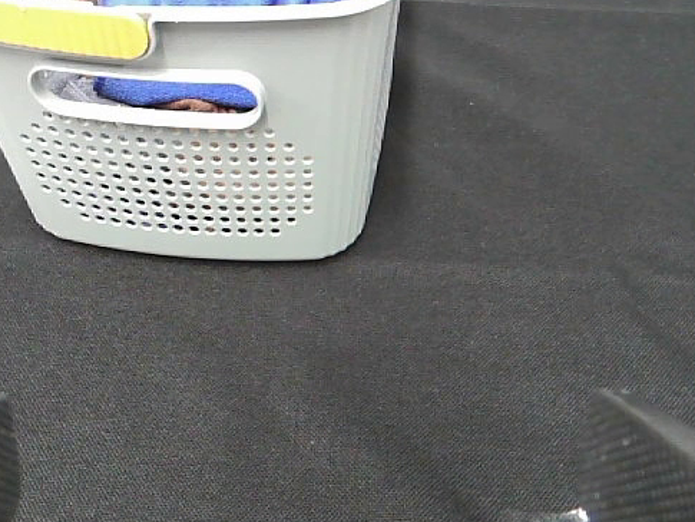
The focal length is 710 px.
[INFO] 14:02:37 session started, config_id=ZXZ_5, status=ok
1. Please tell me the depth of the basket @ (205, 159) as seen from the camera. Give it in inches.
15.3 inches
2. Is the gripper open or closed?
The gripper is open.
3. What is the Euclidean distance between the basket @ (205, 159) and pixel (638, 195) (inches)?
12.3 inches
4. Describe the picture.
A pale grey plastic basket with holes in its side and fabric inside sits on a dark cloth surface, with gripper fingers at the lower edges.
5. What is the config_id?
ZXZ_5
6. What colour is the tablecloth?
Black
